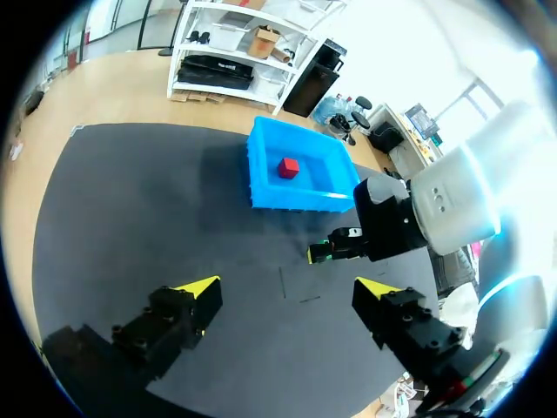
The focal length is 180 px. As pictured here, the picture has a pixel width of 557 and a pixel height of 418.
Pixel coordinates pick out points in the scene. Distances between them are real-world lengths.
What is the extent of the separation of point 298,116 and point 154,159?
1.986 m

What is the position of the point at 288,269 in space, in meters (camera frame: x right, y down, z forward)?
(0.003, 0.091, 0.286)

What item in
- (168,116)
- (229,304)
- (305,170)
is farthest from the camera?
(168,116)

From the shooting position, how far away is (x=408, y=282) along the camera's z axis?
0.434 meters

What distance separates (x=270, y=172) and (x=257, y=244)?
145 mm

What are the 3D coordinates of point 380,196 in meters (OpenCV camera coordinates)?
(0.122, -0.021, 0.215)

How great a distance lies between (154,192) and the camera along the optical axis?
0.761 feet

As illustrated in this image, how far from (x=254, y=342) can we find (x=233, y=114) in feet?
5.595

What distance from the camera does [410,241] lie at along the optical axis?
0.504 ft

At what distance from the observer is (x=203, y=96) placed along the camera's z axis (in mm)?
1305

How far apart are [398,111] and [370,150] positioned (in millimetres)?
824

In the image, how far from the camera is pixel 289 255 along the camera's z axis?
0.978 feet

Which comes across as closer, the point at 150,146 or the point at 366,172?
the point at 150,146

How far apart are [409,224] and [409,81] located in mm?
2863

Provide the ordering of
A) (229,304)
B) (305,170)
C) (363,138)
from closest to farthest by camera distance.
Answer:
(229,304) < (305,170) < (363,138)

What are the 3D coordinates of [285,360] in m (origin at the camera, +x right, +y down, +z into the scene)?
(-0.001, 0.226, 0.213)

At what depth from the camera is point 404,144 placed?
237.1cm

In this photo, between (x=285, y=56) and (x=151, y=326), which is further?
(x=285, y=56)

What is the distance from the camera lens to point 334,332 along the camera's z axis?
0.882 feet

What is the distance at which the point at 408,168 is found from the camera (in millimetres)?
2357

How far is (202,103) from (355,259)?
5.727 ft

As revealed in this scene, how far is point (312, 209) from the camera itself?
0.357m

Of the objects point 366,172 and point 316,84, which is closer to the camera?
point 366,172
